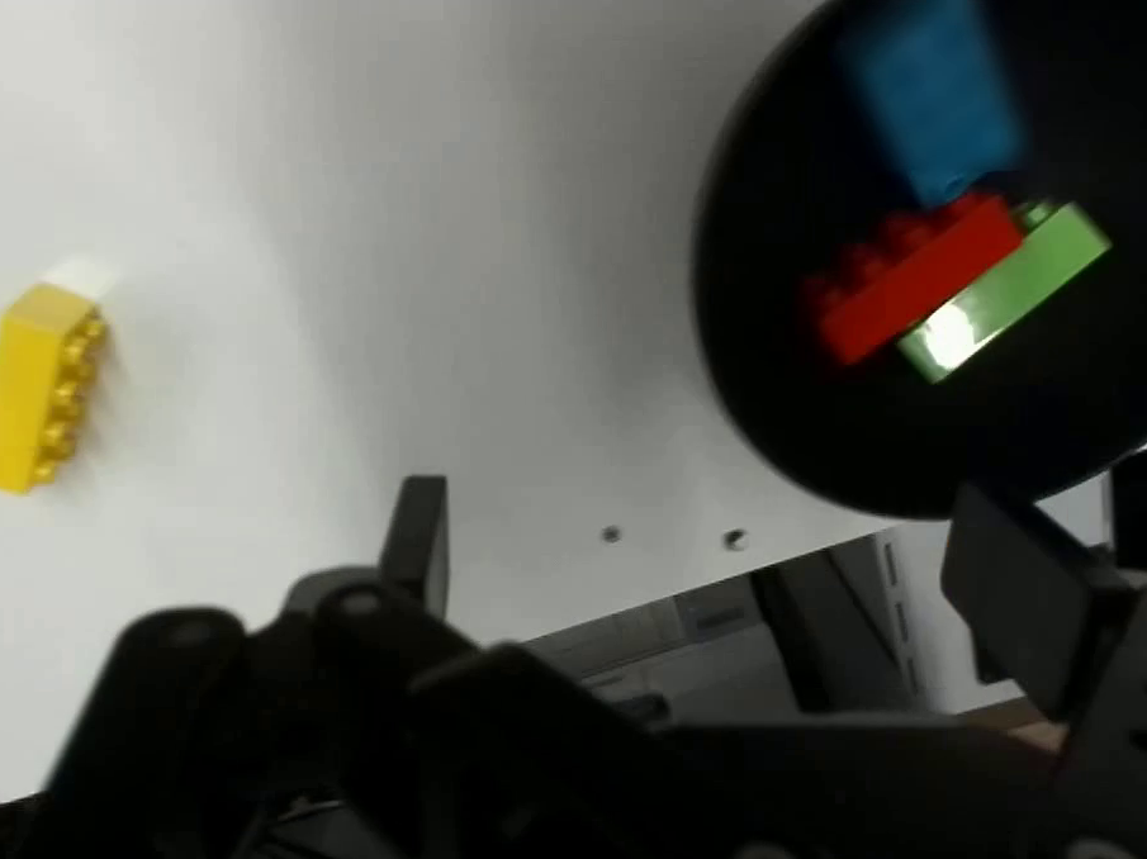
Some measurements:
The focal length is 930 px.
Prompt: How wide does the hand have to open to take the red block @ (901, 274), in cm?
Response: 3.1

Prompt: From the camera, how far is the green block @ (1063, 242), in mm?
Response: 278

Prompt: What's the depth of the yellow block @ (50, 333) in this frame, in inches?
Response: 11.2

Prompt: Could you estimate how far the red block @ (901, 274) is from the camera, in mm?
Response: 285

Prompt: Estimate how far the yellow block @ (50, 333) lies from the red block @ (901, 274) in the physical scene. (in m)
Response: 0.262

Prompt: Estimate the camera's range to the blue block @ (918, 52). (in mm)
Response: 255

